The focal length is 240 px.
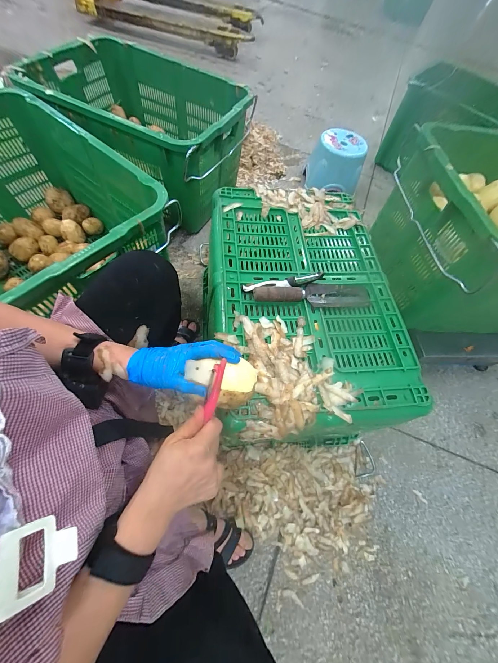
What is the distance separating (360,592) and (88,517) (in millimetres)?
676

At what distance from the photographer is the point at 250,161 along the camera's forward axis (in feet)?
3.802

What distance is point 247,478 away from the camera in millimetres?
620

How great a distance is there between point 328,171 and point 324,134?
131mm

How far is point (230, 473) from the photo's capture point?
619 mm

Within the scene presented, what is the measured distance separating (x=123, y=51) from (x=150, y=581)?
4.699 ft

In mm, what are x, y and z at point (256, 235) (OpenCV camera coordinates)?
(16, -225, 568)

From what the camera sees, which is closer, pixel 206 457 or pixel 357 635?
pixel 206 457

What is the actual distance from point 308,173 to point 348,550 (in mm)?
1368

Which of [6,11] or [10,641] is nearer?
[10,641]

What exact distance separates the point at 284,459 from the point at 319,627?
34.1cm

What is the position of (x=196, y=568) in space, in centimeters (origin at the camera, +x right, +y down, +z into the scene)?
(-7.9, 35.6, 36.3)

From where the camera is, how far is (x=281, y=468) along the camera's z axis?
0.632 meters

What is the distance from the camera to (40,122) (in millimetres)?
657

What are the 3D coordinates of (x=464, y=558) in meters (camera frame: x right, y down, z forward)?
(0.534, 0.562, 0.600)

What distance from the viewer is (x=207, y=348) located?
0.340 meters

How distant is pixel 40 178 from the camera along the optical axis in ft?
2.606

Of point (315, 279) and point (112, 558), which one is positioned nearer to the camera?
point (112, 558)

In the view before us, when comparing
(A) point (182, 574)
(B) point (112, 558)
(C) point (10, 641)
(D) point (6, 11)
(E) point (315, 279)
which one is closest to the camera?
(C) point (10, 641)

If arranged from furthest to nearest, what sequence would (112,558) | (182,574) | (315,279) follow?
(315,279)
(182,574)
(112,558)

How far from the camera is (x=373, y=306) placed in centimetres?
50.2

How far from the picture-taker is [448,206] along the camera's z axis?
19.30 inches

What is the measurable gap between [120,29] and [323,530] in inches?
97.56
